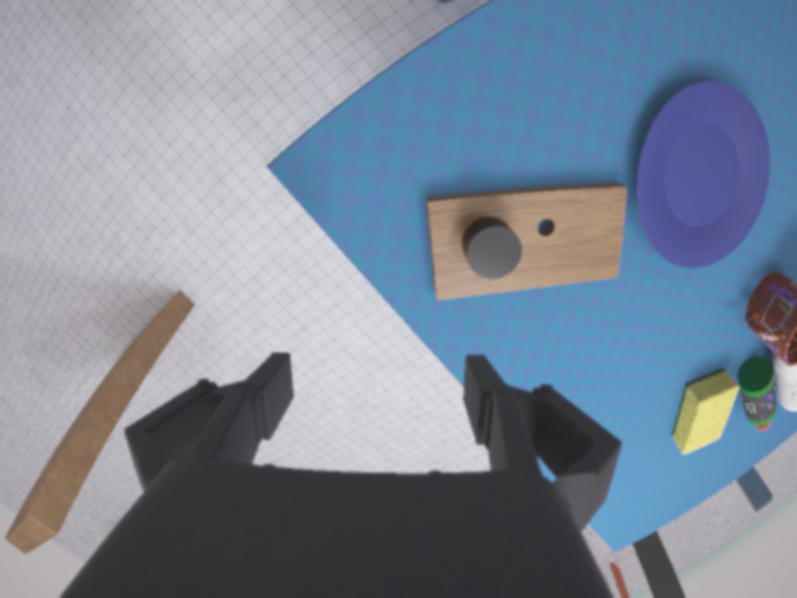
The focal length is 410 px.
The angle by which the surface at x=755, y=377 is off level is 90°.
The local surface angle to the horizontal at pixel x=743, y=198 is 20°.
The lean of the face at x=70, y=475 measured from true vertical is 0°.
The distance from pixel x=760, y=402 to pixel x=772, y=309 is 15.5 cm.
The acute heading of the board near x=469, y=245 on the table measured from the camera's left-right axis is 7°.
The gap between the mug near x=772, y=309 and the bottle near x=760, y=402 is 4.1 cm.
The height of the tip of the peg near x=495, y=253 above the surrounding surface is 2.3 cm.
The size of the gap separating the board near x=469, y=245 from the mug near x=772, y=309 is 19.6 cm.
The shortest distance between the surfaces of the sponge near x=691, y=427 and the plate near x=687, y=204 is 17.7 cm.
